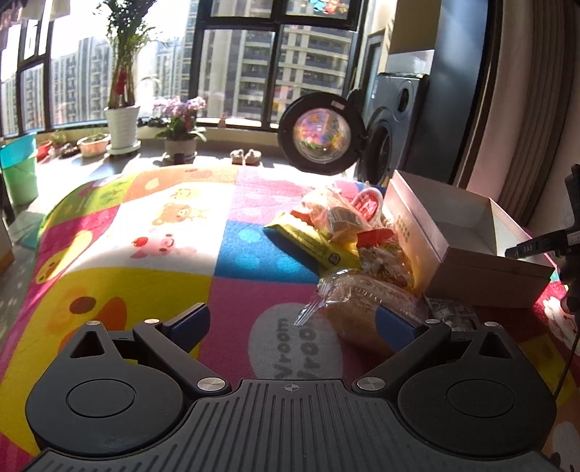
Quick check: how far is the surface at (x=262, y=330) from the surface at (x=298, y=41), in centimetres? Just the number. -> 246.1
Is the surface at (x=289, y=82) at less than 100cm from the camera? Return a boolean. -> False
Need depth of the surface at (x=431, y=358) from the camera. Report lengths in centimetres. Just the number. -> 7.3
